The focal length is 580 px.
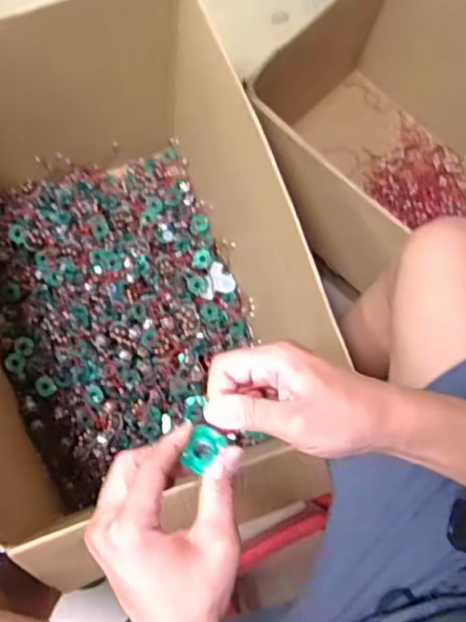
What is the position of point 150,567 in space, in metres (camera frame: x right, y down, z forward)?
(-0.047, 0.145, 0.320)

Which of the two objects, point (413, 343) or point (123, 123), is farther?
point (123, 123)

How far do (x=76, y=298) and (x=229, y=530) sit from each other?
0.75 metres

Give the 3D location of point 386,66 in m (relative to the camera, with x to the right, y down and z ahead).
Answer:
(0.417, -0.671, 1.679)

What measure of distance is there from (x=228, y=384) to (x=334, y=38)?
2.727ft

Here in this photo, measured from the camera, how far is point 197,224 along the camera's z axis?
45.32 inches

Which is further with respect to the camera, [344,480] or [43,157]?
[43,157]

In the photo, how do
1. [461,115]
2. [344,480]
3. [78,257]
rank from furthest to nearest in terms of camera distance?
[461,115] > [78,257] > [344,480]

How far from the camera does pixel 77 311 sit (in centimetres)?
101.4

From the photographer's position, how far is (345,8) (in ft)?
3.25

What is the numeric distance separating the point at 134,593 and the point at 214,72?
67.5 cm

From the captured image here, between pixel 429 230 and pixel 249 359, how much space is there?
1.166 feet

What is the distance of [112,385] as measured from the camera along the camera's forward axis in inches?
38.62

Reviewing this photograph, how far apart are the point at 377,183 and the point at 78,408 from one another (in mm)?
765

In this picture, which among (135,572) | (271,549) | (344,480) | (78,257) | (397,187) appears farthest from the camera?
(397,187)

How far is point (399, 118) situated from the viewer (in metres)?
1.31

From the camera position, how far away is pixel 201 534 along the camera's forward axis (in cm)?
34.2

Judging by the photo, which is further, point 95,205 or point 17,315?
point 95,205

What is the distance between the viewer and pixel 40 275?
1043 millimetres

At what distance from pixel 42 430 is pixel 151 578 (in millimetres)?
667

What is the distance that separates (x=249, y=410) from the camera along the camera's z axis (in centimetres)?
38.3

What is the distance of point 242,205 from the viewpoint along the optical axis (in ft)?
3.03

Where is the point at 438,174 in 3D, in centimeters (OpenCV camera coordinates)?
(42.0, -28.1, 126.5)
